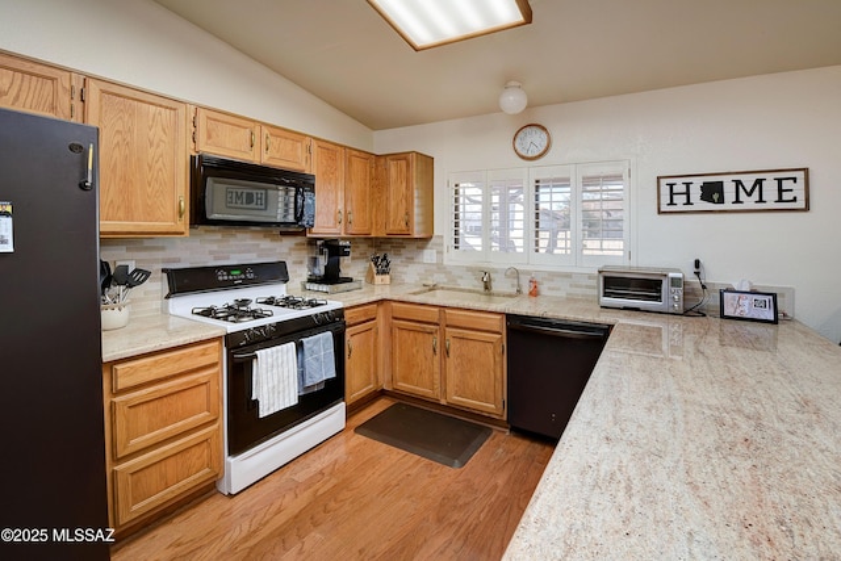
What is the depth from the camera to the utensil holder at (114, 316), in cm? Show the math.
Edge pixels: (100, 315), (129, 315)
Actual size across the view ≈ 13.7 cm
Size in pixels = 129 - 100 = 29 px
Focal length ≈ 420 px
Distance from the camera = focal length · actual size / size in pixels = 420 · 13.7 / 29 = 198.4 cm
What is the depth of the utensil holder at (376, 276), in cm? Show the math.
Edge pixels: (365, 274), (390, 274)
Actual size across the view ≈ 22.3 cm
Size in pixels = 390 - 365 = 25 px
Distance from the camera = focal length · actual size / size in pixels = 420 · 22.3 / 25 = 374.6 cm
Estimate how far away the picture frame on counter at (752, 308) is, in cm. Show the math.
Edge pixels: (719, 303), (778, 308)
Actual size across the view ≈ 33.4 cm
Size in pixels = √((778 - 719)² + (308 - 303)²) = 59 px
Distance from the camera = focal length · actual size / size in pixels = 420 · 33.4 / 59 = 237.8 cm
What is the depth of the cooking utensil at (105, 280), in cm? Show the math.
Edge pixels: (102, 260), (104, 296)
Actual size across the view ≈ 18.3 cm
Size in pixels = √((104 - 102)² + (296 - 260)²) = 36 px
Distance from the camera = focal length · actual size / size in pixels = 420 · 18.3 / 36 = 213.5 cm
